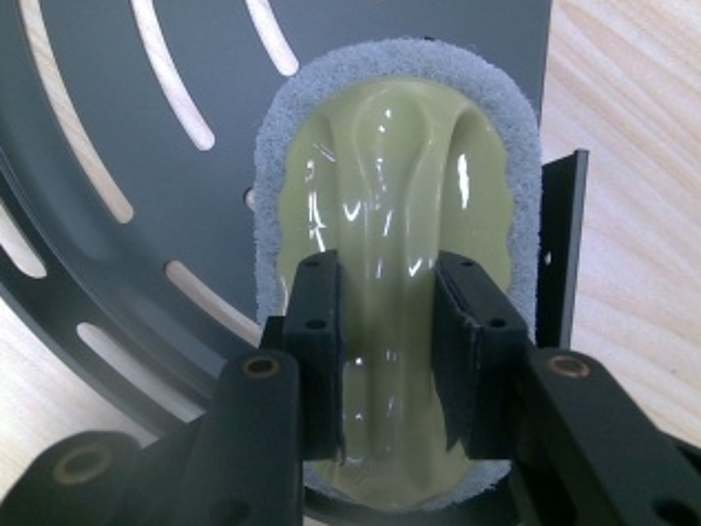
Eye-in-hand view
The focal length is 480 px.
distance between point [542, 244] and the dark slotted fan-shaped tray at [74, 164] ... 16.8 centimetres
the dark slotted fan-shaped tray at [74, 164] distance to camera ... 17.4 centimetres
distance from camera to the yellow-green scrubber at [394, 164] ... 9.7 centimetres
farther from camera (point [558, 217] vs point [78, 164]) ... Point [78, 164]
